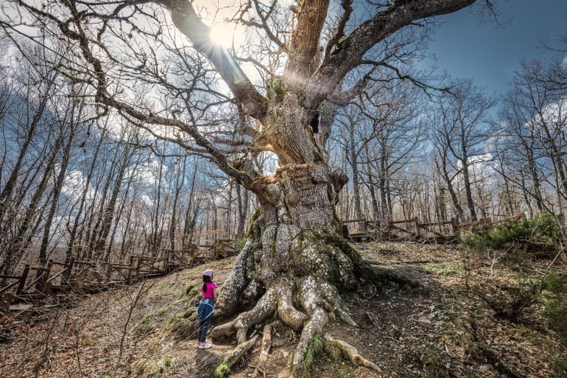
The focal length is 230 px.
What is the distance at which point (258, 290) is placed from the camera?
4.48 m

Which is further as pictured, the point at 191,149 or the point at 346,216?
the point at 346,216

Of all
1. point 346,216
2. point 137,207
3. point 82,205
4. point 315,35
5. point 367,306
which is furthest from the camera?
point 346,216

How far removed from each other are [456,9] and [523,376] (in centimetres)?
651

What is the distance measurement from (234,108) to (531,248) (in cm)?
998

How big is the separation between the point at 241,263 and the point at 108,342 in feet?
11.9

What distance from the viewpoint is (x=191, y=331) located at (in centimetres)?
421

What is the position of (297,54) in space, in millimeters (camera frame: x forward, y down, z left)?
(5340, -3089, -329)

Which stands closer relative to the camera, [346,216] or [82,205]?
[82,205]

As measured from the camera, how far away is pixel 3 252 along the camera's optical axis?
3.97 meters

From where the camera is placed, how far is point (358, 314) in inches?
149

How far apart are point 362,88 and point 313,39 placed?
3.06m

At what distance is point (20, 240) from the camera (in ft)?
18.0

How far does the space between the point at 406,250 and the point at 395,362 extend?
7.54 meters

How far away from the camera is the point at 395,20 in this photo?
16.4 feet

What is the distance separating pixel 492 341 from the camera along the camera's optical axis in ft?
10.1

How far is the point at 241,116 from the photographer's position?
6.87 m

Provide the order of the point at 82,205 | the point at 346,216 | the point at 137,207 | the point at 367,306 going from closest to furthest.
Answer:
the point at 367,306, the point at 82,205, the point at 137,207, the point at 346,216

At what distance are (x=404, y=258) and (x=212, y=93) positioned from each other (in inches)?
318

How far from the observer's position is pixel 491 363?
106 inches

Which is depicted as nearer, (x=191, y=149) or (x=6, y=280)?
(x=191, y=149)

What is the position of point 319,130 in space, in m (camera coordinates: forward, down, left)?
(6.71, -1.70, -1.05)

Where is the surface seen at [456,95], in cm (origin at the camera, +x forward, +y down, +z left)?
(684, -274, -509)
